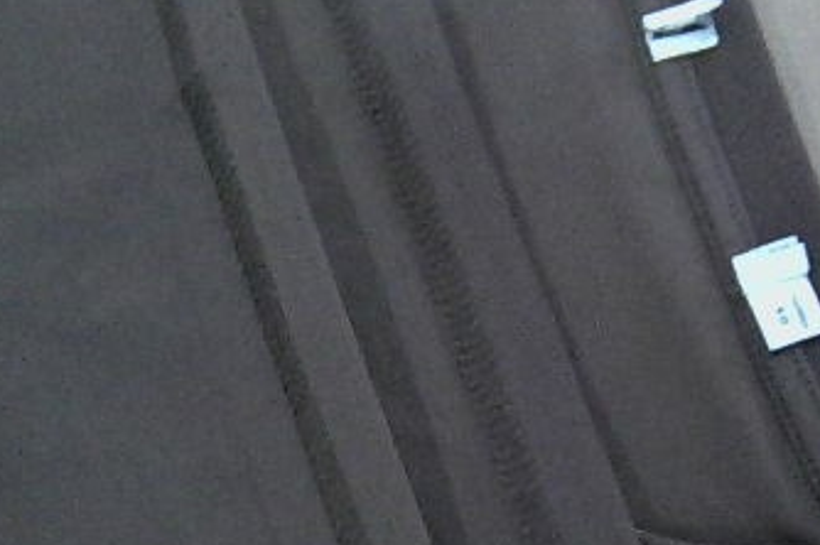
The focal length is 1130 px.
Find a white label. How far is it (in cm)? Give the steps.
Pixel: (774, 268)
Endpoints: (765, 244), (797, 341)
Apparent span = sqrt((797 - 765)^2 + (341 - 244)^2) = 102 px
Actual span ≈ 1.9 cm
Distance from the camera = focal length * actual span / apparent span = 1130 * 1.9 / 102 = 21.0 cm
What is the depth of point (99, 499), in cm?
22.8
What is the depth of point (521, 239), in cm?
21.7
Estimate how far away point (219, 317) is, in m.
0.226
